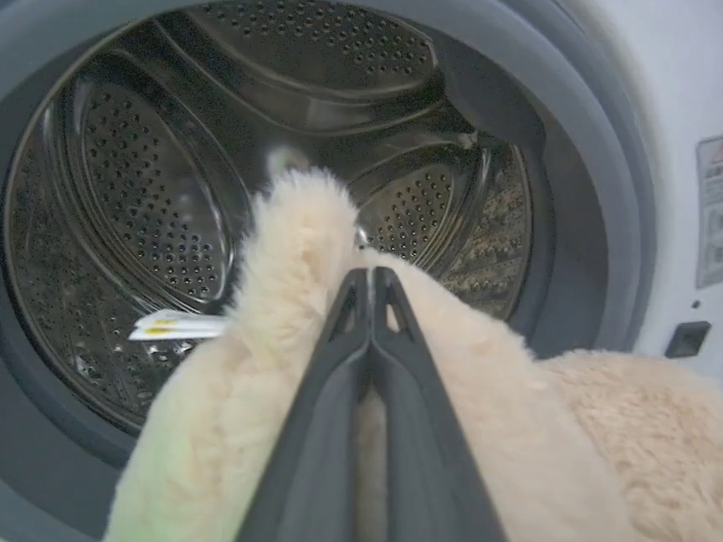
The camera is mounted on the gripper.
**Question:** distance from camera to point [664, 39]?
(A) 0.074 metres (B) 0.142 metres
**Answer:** B

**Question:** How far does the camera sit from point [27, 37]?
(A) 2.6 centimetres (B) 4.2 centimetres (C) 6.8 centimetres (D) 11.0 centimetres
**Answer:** D

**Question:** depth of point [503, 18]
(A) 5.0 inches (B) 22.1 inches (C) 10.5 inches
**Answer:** A

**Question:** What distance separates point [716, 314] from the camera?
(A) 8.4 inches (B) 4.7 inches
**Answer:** A

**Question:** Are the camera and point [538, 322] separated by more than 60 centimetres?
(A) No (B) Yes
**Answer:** A

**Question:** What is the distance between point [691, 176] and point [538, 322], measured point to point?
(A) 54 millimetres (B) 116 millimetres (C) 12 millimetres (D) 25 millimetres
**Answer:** B

